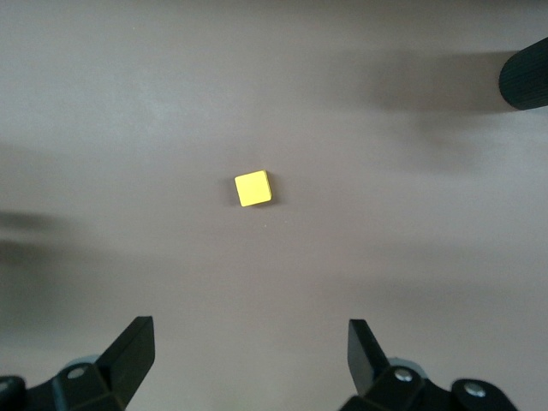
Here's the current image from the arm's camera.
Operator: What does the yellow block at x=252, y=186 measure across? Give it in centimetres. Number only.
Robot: 5.0
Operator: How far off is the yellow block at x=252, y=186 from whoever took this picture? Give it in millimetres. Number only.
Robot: 537
